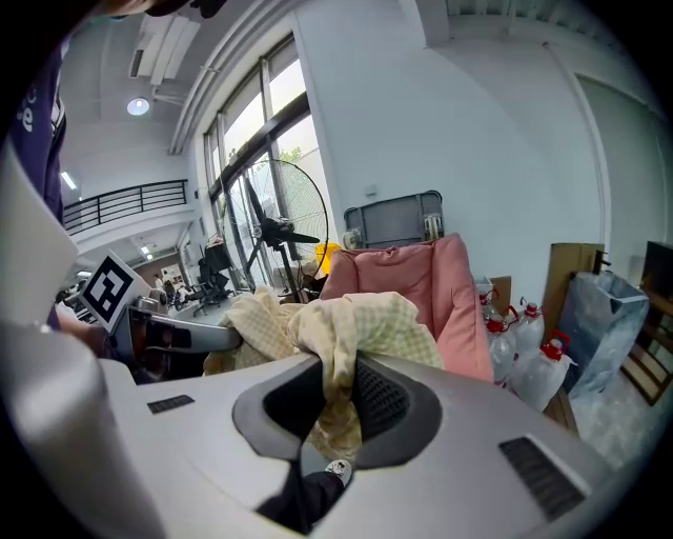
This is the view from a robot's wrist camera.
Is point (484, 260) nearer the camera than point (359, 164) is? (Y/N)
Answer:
Y
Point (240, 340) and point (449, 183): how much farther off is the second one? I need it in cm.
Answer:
74.1 cm
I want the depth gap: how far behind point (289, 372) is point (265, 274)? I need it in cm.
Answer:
270.9 cm
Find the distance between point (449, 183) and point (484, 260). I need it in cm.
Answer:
59.8 cm
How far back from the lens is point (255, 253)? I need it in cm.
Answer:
91.9 cm
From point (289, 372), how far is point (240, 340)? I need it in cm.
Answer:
10.6 cm
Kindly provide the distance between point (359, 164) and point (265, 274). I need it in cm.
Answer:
241.7 cm
